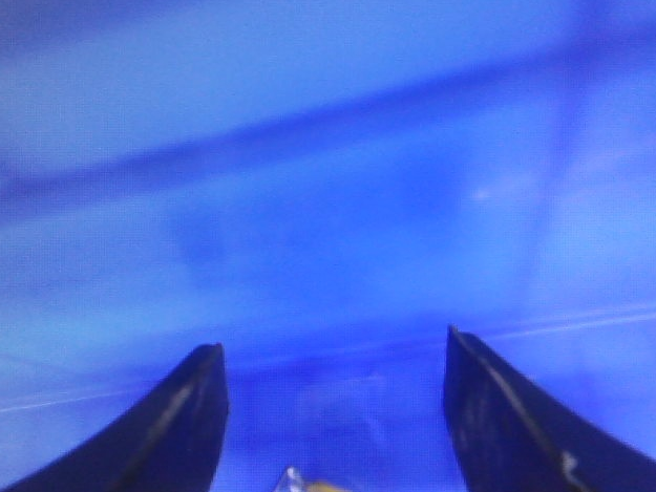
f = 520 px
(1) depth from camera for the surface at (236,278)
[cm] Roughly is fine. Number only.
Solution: 11
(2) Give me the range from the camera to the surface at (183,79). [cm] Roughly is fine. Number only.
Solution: 6
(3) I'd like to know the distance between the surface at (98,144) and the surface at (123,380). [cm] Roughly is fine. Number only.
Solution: 14
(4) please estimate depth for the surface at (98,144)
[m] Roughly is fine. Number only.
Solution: 0.06
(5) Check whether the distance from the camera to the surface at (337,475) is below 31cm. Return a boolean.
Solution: true
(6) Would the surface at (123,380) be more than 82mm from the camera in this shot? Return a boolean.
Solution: true
